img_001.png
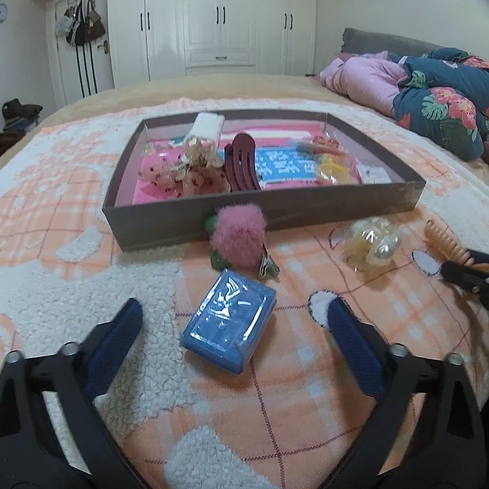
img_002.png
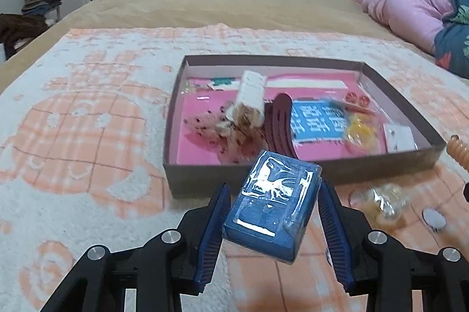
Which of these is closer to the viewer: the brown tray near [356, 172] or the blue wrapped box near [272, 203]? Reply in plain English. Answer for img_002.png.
The blue wrapped box, by the look of it.
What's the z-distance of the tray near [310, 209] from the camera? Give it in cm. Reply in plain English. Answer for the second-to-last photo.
16.9 cm from the camera.
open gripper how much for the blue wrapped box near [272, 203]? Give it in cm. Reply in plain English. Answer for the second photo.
3.0 cm, roughly.
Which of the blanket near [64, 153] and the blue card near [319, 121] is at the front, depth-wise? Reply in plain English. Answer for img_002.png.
The blanket, it seems.
